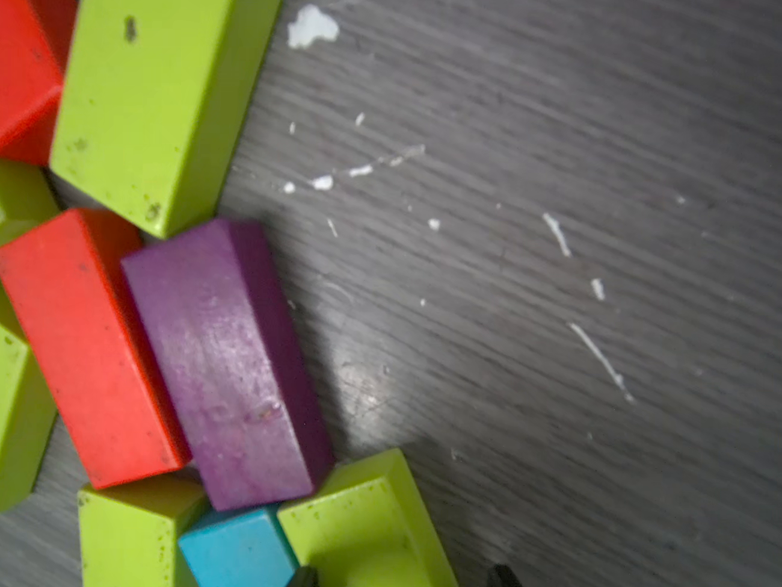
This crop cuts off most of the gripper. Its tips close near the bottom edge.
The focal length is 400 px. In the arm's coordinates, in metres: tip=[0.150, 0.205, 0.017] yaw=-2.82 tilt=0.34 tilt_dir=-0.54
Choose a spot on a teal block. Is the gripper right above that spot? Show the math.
Teal block: pixel (234, 552)
Spot straight below the gripper: (412, 585)
Gap right in the image ~ -0.044 m
Gap up in the image ~ 0.003 m
Image right, in the arm's axes = (cos(yaw), sin(yaw)) = (cos(-2.82), sin(-2.82)) = (-0.949, -0.316)
Image up, in the arm's axes = (-sin(yaw), cos(yaw)) = (0.316, -0.949)
Move = gap right * image right + gap up * image up = -0.044 * (-0.949, -0.316) + 0.003 * (0.316, -0.949) = (0.043, 0.011) m
Goal = tip + move = (0.150, 0.205) + (0.043, 0.011) = (0.193, 0.216) m
Distance to move = sqrt(0.043**2 + 0.011**2) = 0.044 m
Lined up (within 0.02 m)? 0.044 >= 0.02, so no
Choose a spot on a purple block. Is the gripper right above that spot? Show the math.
Purple block: pixel (230, 364)
Spot straight below the gripper: (412, 585)
Gap right in the image ~ -0.040 m
Gap up in the image ~ 0.048 m
Image right, in the arm's axes = (cos(yaw), sin(yaw)) = (cos(-2.82), sin(-2.82)) = (-0.949, -0.316)
Image up, in the arm's axes = (-sin(yaw), cos(yaw)) = (0.316, -0.949)
Move = gap right * image right + gap up * image up = -0.040 * (-0.949, -0.316) + 0.048 * (0.316, -0.949) = (0.053, -0.033) m
Goal = tip + move = (0.150, 0.205) + (0.053, -0.033) = (0.203, 0.172) m
Distance to move = sqrt(0.053**2 + (-0.033)**2) = 0.062 m
Lined up (within 0.02 m)? 0.062 >= 0.02, so no
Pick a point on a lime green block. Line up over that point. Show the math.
Lime green block: pixel (386, 552)
Spot straight below the gripper: (412, 585)
Gap right in the image ~ -0.005 m
Gap up in the image ~ 0.010 m
Image right, in the arm's axes = (cos(yaw), sin(yaw)) = (cos(-2.82), sin(-2.82)) = (-0.949, -0.316)
Image up, in the arm's axes = (-sin(yaw), cos(yaw)) = (0.316, -0.949)
Move = gap right * image right + gap up * image up = -0.005 * (-0.949, -0.316) + 0.010 * (0.316, -0.949) = (0.008, -0.008) m
Goal = tip + move = (0.150, 0.205) + (0.008, -0.008) = (0.158, 0.197) m
Distance to move = sqrt(0.008**2 + (-0.008)**2) = 0.011 m
Lined up before moving (within 0.02 m)? 0.011 < 0.02, so yes
